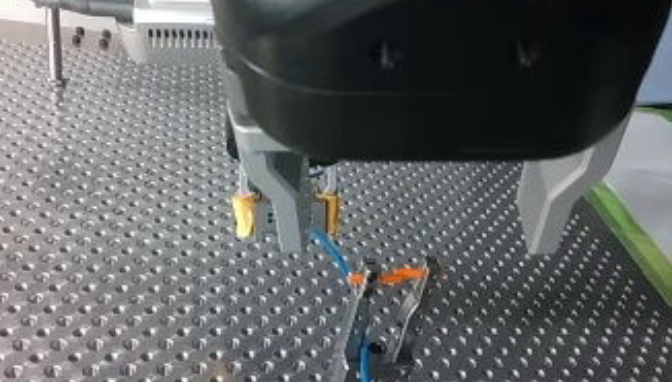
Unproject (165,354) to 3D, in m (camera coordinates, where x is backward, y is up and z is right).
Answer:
(-0.385, -0.099, -0.103)

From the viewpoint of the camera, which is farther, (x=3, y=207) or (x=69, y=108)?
(x=69, y=108)

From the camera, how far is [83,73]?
0.686 meters

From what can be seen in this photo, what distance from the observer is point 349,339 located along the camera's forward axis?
24.0 centimetres

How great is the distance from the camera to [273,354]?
400 millimetres

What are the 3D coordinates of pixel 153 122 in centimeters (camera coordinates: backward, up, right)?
(-62.4, 6.6, -17.7)

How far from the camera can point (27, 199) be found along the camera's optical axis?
19.23 inches

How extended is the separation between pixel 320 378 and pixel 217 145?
0.292 meters

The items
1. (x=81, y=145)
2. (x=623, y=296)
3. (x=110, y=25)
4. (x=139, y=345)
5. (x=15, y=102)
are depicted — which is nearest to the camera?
(x=139, y=345)

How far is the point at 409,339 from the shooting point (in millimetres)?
246

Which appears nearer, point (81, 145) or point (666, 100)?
point (81, 145)

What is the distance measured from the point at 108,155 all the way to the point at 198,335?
228 millimetres

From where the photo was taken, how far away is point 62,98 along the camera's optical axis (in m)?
0.634

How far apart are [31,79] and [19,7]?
0.184m

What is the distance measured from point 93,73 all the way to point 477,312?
48.0 cm

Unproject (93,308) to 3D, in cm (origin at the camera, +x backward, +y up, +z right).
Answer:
(-40.6, -7.5, -15.4)

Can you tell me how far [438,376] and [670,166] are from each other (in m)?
0.559

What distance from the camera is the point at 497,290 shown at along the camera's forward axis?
1.637 ft

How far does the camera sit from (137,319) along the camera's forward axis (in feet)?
1.338

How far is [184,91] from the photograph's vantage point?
0.696 m

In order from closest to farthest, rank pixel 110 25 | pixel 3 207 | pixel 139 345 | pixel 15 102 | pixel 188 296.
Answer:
pixel 139 345, pixel 188 296, pixel 3 207, pixel 15 102, pixel 110 25

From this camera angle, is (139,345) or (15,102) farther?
(15,102)

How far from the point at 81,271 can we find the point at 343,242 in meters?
0.196
